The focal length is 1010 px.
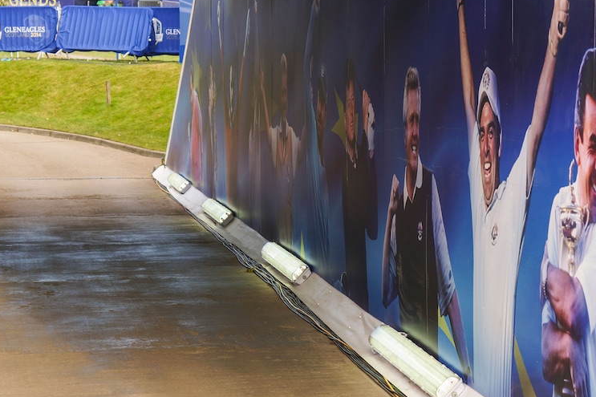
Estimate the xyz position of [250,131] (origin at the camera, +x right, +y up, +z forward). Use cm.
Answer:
(-70, 100, 1502)

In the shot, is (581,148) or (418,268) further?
(418,268)

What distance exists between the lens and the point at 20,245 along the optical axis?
47.8 feet

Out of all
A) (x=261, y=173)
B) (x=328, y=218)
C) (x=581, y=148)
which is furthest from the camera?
(x=261, y=173)

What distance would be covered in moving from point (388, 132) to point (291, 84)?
3641 mm

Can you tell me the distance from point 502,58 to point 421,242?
2148 mm

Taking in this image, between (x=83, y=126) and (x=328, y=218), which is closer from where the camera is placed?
(x=328, y=218)

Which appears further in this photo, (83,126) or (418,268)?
(83,126)

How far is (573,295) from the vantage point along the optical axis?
20.0 feet

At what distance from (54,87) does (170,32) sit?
4979 mm

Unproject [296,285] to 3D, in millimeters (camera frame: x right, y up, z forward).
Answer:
(-19, -1027, 11902)

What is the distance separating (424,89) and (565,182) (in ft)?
8.07

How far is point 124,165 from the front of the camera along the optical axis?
24.1 metres

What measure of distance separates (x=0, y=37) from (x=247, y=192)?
78.7 ft

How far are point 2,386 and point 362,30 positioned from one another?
468cm

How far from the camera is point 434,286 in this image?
8.34 m

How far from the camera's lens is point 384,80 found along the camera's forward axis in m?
9.33

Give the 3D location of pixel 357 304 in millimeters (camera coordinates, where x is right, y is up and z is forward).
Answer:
(608, -1084, 10375)

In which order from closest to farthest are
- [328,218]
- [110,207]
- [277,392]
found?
[277,392] < [328,218] < [110,207]

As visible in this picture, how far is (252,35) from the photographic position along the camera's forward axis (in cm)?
1472

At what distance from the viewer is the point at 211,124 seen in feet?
58.7

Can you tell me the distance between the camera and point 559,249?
20.4 feet

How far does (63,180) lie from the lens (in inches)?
846
